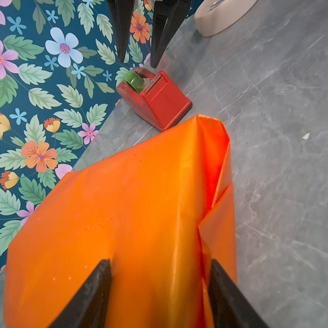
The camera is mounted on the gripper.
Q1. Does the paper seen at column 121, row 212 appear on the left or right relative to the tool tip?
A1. Left.

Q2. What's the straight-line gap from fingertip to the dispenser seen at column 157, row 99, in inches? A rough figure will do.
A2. ~8 in.

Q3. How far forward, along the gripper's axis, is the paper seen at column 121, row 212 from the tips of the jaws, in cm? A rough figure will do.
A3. ~3 cm.

